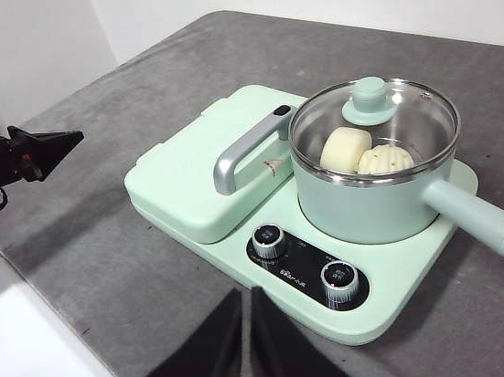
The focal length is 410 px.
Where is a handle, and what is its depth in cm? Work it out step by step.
Position in the image: (475, 218)
Endpoints: (467, 232), (484, 199)
Apparent size = √((484 - 467)² + (232 - 199)²) = 37 px
Actual size ≈ 3.0 cm
Depth = focal length · actual size / apparent size = 410 · 3.0 / 37 = 33.2 cm
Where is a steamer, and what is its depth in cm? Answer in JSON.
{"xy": [374, 181], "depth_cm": 35.2}
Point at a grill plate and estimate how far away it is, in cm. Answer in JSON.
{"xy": [210, 181], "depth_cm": 47.6}
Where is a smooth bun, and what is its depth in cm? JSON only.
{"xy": [346, 149], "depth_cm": 41.7}
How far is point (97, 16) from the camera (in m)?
1.536
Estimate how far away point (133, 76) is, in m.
0.921
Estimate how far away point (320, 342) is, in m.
0.405
